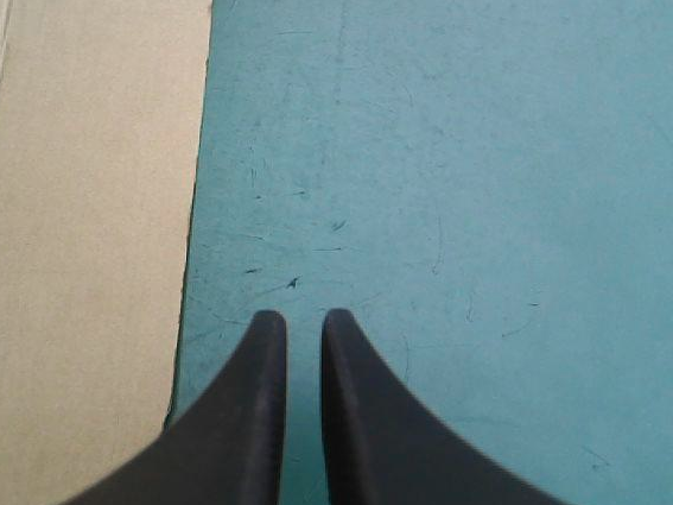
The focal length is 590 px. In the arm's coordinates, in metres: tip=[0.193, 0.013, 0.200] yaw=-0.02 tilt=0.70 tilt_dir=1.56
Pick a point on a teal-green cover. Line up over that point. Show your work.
Teal-green cover: pixel (437, 157)
Going straight down, the gripper lands at: (294, 379)
Gap right in the picture ≈ 0.064 m
Gap up in the picture ≈ 0.099 m
Picture right, in the arm's axes = (cos(yaw), sin(yaw)) = (cos(-0.02), sin(-0.02)) = (1.000, -0.020)
Picture up, in the arm's axes = (-sin(yaw), cos(yaw)) = (0.020, 1.000)
Move = gap right · picture right + gap up · picture up = 0.064 · (1.000, -0.020) + 0.099 · (0.020, 1.000) = (0.066, 0.098) m
Target = tip + move = (0.193, 0.013) + (0.066, 0.098) = (0.259, 0.111) m
Length of the move = √(0.066² + 0.098²) = 0.118 m
Lined up already (within 0.02 m)? 0.118 ≥ 0.02, so no
